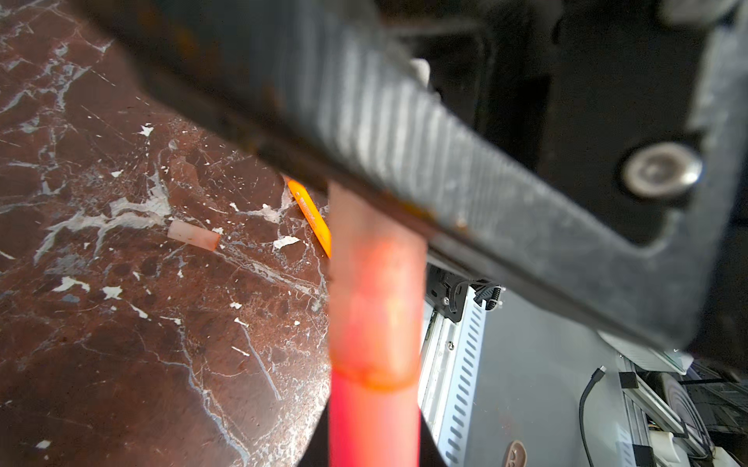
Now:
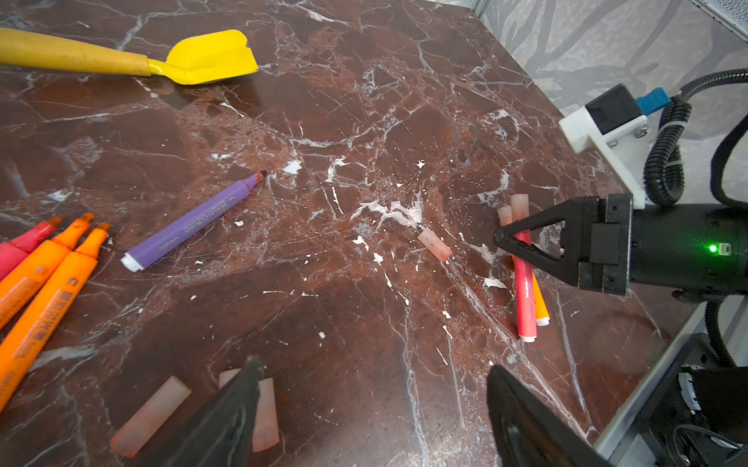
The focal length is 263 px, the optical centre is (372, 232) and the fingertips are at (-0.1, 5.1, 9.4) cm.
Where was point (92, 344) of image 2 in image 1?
out of view
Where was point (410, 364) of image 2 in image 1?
[201, 385]
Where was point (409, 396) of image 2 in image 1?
[210, 416]
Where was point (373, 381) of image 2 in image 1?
[154, 437]
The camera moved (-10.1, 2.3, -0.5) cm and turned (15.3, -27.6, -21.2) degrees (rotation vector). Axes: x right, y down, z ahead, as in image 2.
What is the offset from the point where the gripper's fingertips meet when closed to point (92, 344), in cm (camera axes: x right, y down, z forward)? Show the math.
Same point in image 1: out of view, so can't triangulate
Depth ~ 16.5 cm
Right of the camera ~ -17.7 cm
Down from the camera ~ 6.6 cm
From the fingertips = (right, down, depth) - fingertips = (-17.7, 6.6, 16.5) - (-0.1, 5.1, 9.4) = (-17.6, 1.5, 7.1) cm
Between the fingers? no
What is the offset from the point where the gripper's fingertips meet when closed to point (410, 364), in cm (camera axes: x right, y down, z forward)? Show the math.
Same point in image 1: (201, 385)
Lens distortion: small
Without the rotation = (201, 385) rotated by (-15.3, 27.6, 21.2) degrees = (282, 396)
Shift in x = 282 - 410 = -128 px
Pixels from centre = 282 - 372 = -90 px
Depth = (focal length * move right - pixels from centre * move ahead) / shift = (263 * (-10.1) - (-90) * (-0.5)) / (-128) = (-2656.3 - 45) / (-128) = -2701.3 / (-128) = 21.1 cm
Right of the camera ~ 3.0 cm
Down from the camera ~ 9.9 cm
From the fingertips = (right, down, depth) - fingertips = (3.0, 9.9, 21.1) - (-0.1, 5.1, 9.4) = (3.1, 4.8, 11.7) cm
Between the fingers? no
